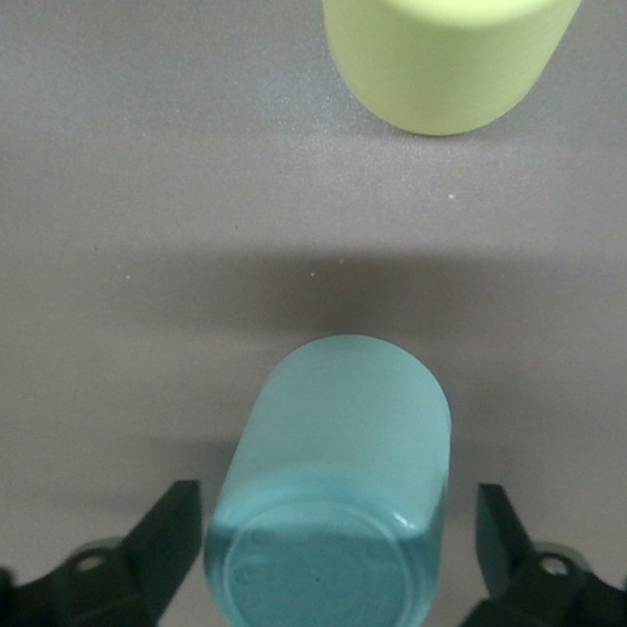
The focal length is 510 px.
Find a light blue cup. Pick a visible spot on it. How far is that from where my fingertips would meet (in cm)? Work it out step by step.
Where the fingertips would meet: pixel (343, 499), depth ≈ 16.4 cm
Light blue cup: pixel (323, 538), depth ≈ 11.1 cm
Forward = object depth - fingertip depth = 11.1 - 16.4 = -5.3 cm
Right of the fingertips ≈ -0.1 cm
Down from the fingertips ≈ -1.1 cm
Total distance = √(forward² + right² + down²) = √((-5.3)² + (-0.1)² + (-1.1)²) = 5.4 cm
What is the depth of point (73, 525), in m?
0.208
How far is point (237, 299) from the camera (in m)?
0.185
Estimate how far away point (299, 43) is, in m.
0.166
